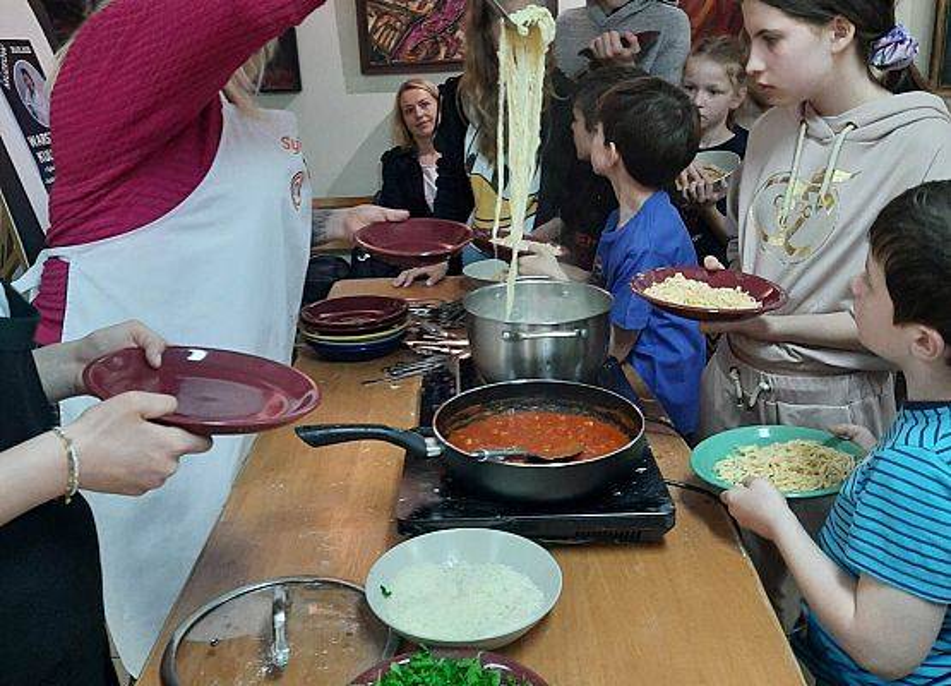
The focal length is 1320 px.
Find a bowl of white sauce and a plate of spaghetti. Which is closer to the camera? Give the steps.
Bowl of white sauce: pixel (465, 587), depth ≈ 143.1 cm
Plate of spaghetti: pixel (777, 458), depth ≈ 173.8 cm
Comparison: 143.1 < 173.8
Answer: bowl of white sauce
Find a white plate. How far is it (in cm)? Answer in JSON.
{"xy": [470, 554], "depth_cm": 148.0}
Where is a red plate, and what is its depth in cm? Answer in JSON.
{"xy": [209, 388], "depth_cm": 154.4}
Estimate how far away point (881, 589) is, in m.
1.424
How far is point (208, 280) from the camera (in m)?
1.910
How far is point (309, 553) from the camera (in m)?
1.545
